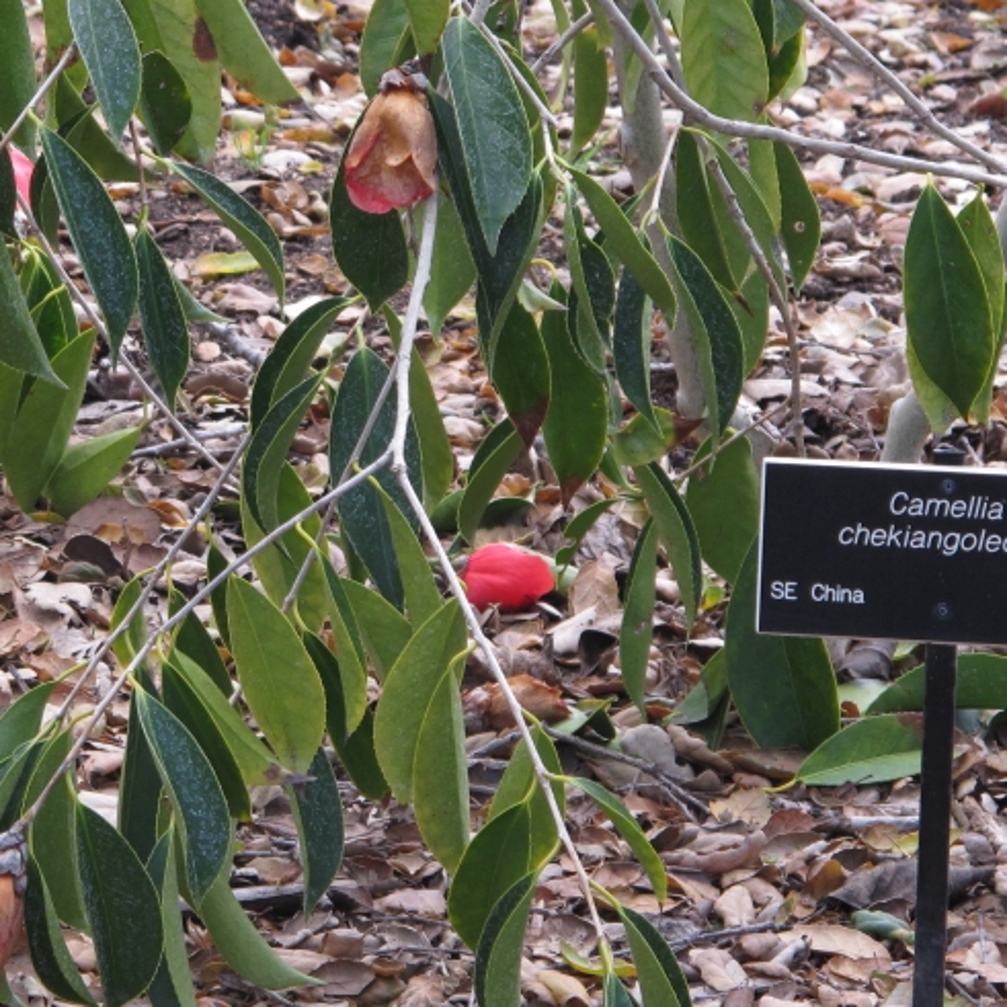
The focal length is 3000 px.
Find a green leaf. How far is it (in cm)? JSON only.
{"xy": [487, 126], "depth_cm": 110.9}
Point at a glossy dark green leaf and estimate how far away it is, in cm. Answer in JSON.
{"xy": [946, 306], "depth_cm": 128.1}
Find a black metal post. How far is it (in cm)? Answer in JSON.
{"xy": [934, 858], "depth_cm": 131.4}
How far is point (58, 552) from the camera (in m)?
1.793
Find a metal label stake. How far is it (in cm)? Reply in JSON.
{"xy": [942, 603], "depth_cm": 129.5}
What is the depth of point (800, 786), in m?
1.563
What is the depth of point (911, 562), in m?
1.297
